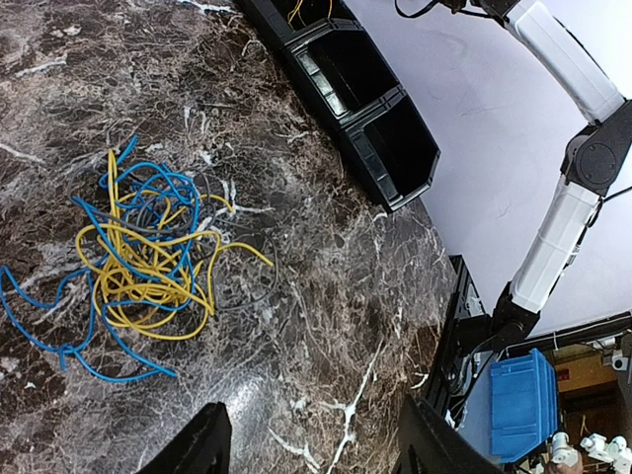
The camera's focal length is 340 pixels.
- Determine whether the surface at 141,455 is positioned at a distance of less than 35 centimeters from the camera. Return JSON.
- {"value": true}
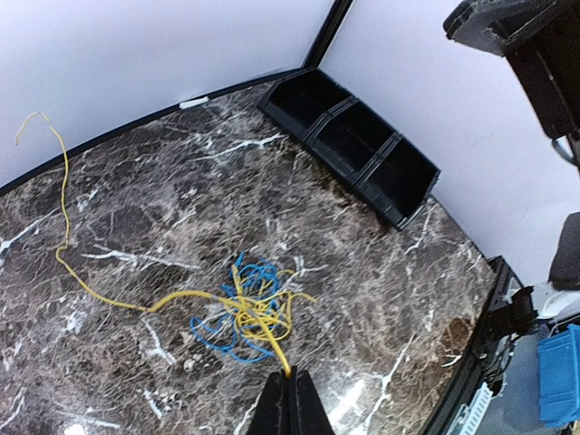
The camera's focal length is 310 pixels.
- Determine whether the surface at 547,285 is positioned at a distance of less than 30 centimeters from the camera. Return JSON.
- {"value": false}
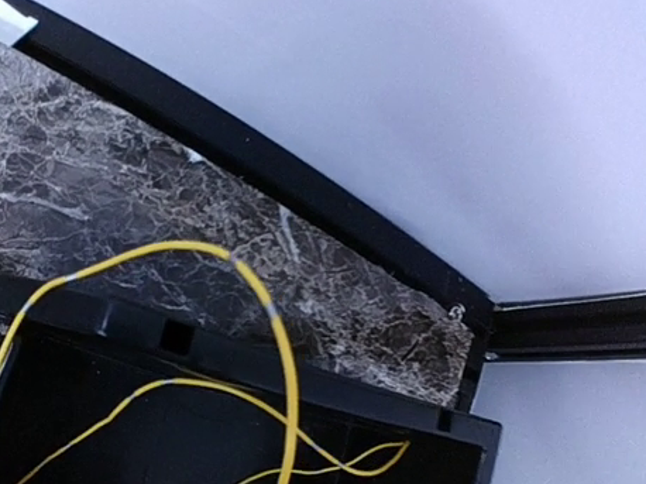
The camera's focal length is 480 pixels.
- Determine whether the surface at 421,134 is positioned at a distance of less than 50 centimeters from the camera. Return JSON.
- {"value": true}
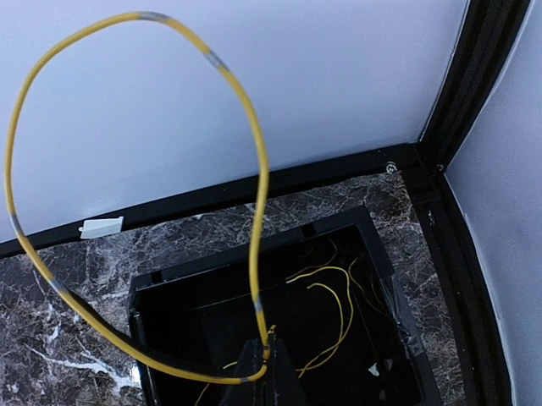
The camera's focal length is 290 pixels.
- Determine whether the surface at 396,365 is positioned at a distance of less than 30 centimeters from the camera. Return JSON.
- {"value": true}
